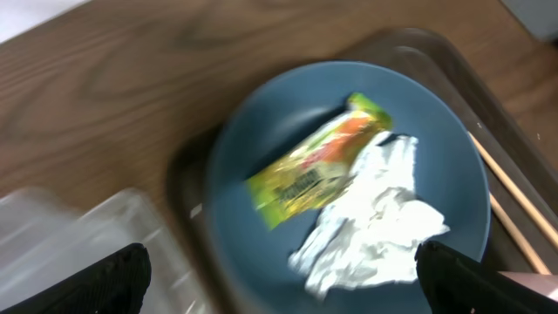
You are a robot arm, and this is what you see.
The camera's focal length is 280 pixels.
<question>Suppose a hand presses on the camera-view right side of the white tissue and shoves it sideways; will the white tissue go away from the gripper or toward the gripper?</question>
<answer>Toward the gripper</answer>
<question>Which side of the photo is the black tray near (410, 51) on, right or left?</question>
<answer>Right</answer>
